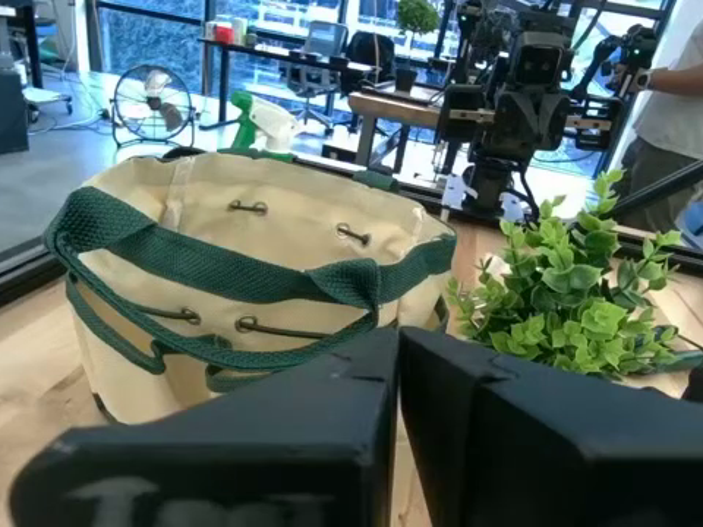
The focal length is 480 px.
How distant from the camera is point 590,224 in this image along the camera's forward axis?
269mm

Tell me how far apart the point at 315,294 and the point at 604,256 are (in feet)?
0.59

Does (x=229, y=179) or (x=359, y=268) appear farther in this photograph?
(x=229, y=179)

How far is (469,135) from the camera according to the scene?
67.4 centimetres

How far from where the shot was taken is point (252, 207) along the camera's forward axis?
316 millimetres

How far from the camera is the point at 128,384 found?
0.22 metres

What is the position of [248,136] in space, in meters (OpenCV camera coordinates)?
(-0.095, -0.116, 0.436)

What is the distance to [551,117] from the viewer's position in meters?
0.63

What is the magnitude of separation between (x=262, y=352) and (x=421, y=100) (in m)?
2.06

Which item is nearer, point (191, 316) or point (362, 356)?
point (362, 356)

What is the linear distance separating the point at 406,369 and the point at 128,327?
0.509 feet

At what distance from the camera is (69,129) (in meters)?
3.95

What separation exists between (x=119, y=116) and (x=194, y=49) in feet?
4.41

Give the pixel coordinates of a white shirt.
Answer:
(697, 122)

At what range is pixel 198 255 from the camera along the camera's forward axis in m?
0.19

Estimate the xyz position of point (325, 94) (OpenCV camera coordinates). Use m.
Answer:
(-0.255, -1.681, 4.724)

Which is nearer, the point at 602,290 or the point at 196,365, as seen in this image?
the point at 196,365

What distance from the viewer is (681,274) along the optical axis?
0.68 metres
